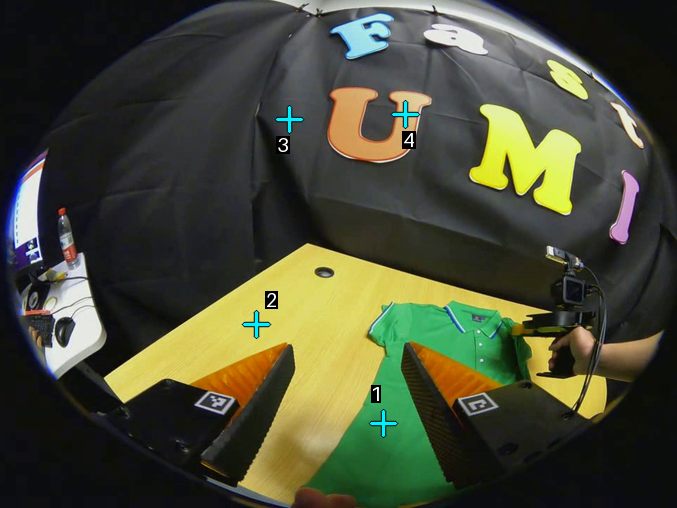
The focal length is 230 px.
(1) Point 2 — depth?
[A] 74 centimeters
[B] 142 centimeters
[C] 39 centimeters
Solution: C
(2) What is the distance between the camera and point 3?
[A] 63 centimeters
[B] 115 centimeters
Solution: A
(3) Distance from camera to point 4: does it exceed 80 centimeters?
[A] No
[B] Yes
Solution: A
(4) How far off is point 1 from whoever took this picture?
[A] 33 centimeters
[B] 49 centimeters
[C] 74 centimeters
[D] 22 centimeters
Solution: D
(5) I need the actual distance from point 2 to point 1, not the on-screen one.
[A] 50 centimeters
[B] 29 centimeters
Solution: B
